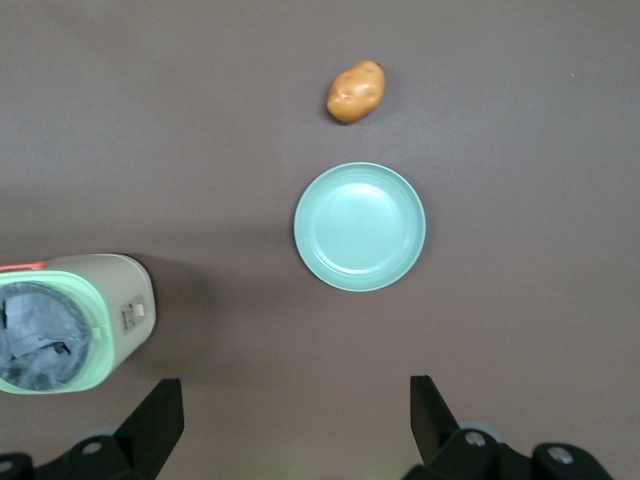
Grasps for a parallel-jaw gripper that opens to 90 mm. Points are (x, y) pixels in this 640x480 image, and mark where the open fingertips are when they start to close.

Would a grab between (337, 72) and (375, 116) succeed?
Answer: Yes

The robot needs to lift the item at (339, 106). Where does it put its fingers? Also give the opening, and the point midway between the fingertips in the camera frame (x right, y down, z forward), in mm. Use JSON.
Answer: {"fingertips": [[340, 69], [373, 119]], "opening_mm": 85, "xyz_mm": [47, -211, 554]}

